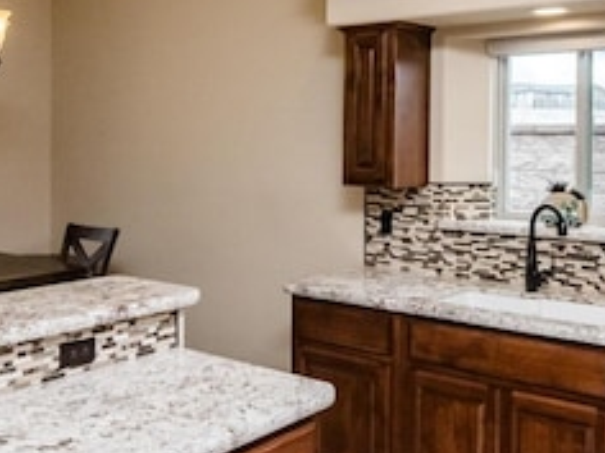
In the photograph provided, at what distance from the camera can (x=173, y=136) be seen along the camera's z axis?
16.9ft

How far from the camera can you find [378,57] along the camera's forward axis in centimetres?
372

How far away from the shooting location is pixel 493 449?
10.1 feet

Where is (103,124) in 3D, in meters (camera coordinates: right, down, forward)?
(-1.35, -0.71, 5.69)

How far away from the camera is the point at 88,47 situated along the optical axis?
580cm

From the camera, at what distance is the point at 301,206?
441 cm

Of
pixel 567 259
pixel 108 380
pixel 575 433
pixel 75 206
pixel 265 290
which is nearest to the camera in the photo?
pixel 108 380

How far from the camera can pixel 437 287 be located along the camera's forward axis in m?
3.61

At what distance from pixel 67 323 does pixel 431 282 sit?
6.57ft

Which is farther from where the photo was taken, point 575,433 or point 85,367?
point 575,433

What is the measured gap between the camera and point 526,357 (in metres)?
2.94

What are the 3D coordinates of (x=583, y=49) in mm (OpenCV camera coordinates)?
(1257, -791, 3544)

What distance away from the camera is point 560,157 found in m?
3.72

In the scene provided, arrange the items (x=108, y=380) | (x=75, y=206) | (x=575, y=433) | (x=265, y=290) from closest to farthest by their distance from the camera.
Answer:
(x=108, y=380), (x=575, y=433), (x=265, y=290), (x=75, y=206)

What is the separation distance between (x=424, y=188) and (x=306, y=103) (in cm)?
84

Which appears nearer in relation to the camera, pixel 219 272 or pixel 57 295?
pixel 57 295

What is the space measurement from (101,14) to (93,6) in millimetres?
121

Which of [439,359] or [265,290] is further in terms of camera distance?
[265,290]

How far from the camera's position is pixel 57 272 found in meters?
4.69

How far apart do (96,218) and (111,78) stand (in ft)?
3.24

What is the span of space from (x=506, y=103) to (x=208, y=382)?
2369mm

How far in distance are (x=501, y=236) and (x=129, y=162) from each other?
278 cm

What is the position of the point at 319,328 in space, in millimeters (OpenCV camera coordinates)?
(81, 447, 3617)
